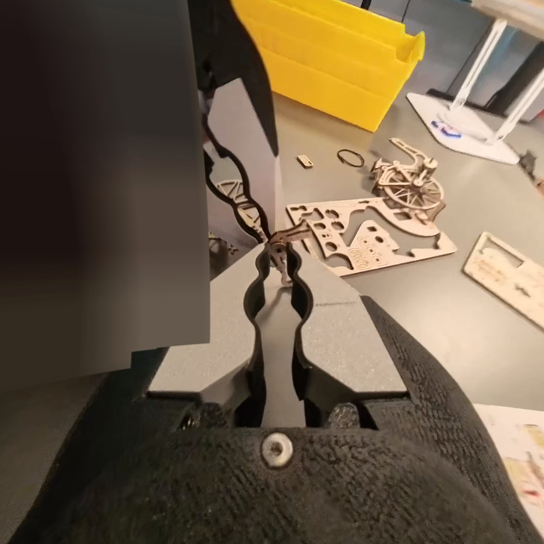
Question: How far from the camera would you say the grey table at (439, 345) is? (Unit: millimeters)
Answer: 201

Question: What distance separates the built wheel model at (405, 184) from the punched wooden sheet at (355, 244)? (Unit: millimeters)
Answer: 122

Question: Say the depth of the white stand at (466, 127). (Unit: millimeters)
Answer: 488

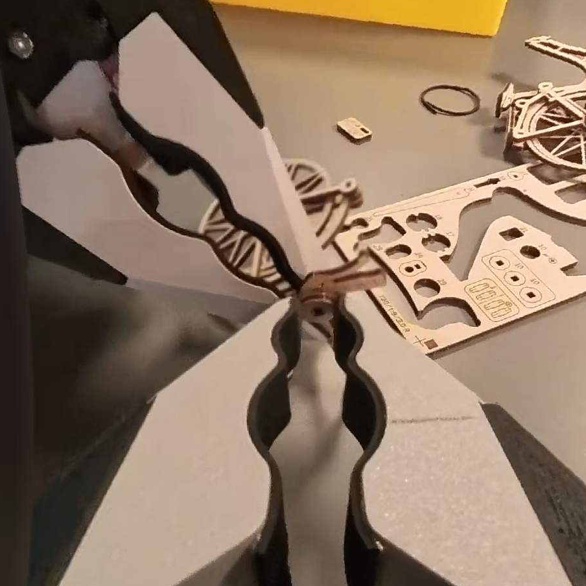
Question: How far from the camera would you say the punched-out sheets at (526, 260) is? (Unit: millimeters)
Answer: 239

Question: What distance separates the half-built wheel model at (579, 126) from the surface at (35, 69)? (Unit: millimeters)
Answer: 268

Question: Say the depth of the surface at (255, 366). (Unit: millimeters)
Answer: 105

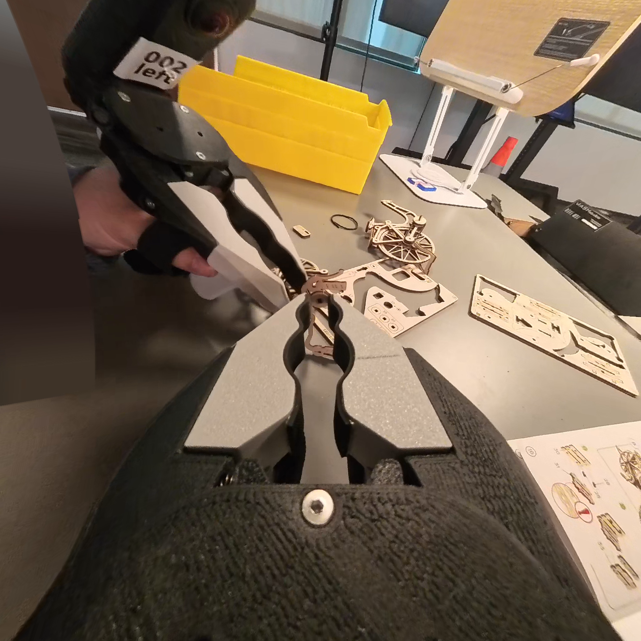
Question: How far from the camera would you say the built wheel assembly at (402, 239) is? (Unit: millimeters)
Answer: 326

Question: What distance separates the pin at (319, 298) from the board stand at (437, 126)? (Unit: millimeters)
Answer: 618

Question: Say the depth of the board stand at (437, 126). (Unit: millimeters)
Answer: 559

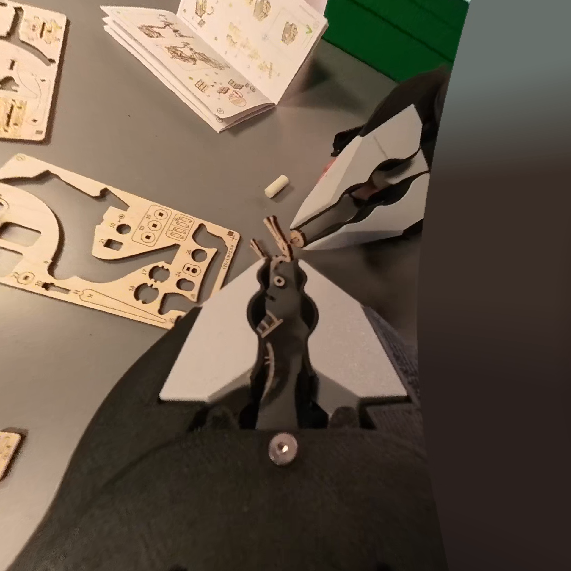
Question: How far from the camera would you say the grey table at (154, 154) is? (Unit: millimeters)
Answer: 209

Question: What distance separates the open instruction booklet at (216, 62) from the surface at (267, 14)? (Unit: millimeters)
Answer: 72

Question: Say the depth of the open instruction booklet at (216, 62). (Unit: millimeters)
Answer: 262

